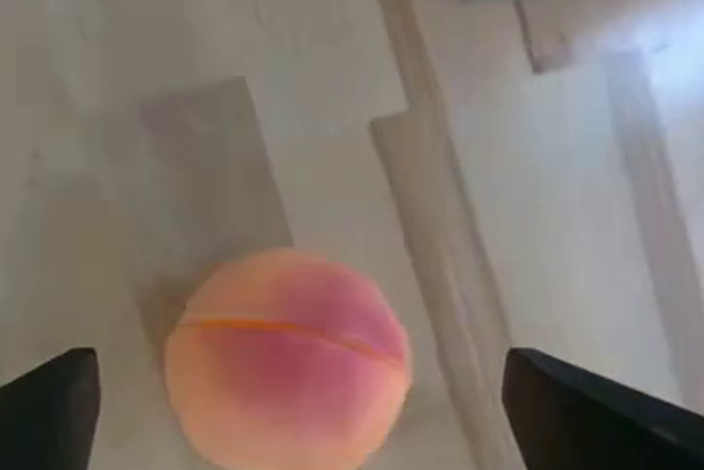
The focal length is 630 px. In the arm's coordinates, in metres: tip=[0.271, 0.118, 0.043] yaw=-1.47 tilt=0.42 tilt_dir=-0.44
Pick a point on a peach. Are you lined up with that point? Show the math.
Peach: pixel (288, 366)
Going straight down, the gripper lands at: (297, 363)
Offset right in the image ~ -0.001 m
Offset up in the image ~ -0.001 m
Image right, in the arm's axes = (cos(yaw), sin(yaw)) = (cos(-1.47), sin(-1.47)) = (0.101, -0.995)
Image up, in the arm's axes = (-sin(yaw), cos(yaw)) = (0.995, 0.101)
Move = offset right * image right + offset up * image up = -0.001 * (0.101, -0.995) + (-0.001) * (0.995, 0.101) = (-0.001, 0.001) m
Target = tip + move = (0.271, 0.118) + (-0.001, 0.001) = (0.270, 0.119) m
Distance to move = sqrt((-0.001)**2 + 0.001**2) = 0.001 m
Lined up (within 0.02 m)? 0.001 < 0.02, so yes
